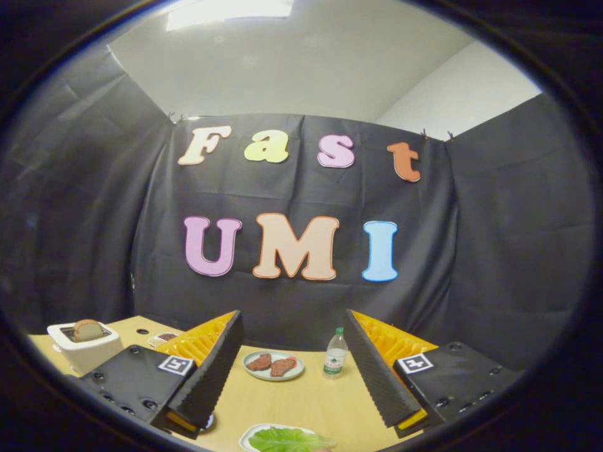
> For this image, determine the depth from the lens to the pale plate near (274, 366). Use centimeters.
about 51.6 cm
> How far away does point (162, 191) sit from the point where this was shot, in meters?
about 0.939 m
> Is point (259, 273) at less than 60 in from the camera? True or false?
true
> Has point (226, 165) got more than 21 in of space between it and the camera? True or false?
true
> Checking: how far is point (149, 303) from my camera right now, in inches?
about 31.4 in
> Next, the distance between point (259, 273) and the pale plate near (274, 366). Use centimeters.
about 44.6 cm
